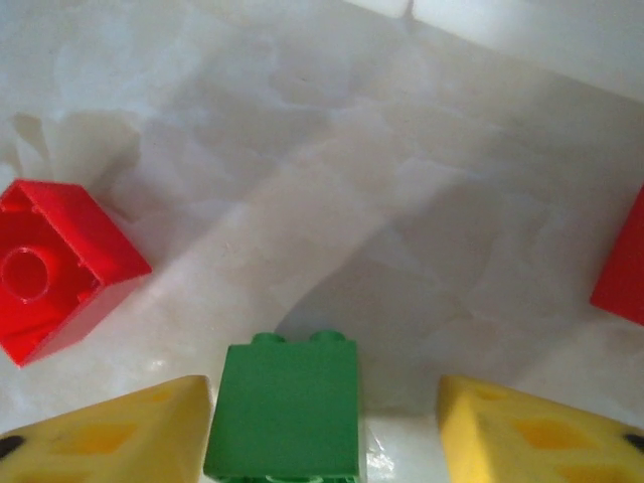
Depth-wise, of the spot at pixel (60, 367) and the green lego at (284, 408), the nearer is the green lego at (284, 408).
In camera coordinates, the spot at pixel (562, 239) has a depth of 0.10m.
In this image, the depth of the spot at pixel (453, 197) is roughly 0.10m.
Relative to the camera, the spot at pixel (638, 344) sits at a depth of 0.10m.
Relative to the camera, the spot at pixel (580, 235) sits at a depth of 0.10m.
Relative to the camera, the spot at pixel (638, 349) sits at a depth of 0.10m.
